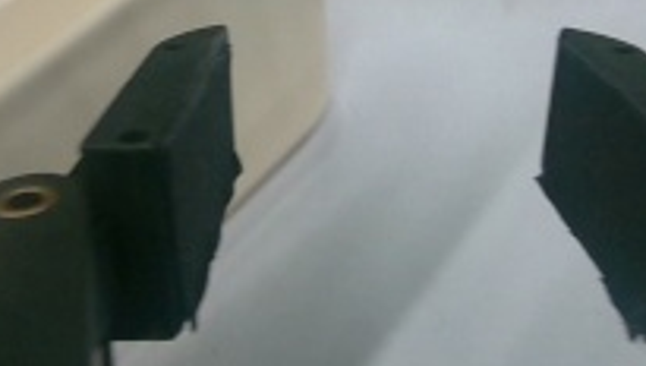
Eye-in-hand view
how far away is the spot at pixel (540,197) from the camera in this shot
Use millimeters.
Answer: 190 mm
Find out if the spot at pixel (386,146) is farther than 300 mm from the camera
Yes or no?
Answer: no
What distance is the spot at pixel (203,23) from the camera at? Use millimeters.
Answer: 142 mm
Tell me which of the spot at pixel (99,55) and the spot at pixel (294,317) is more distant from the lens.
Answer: the spot at pixel (294,317)
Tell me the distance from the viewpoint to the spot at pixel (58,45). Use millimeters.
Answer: 119 mm
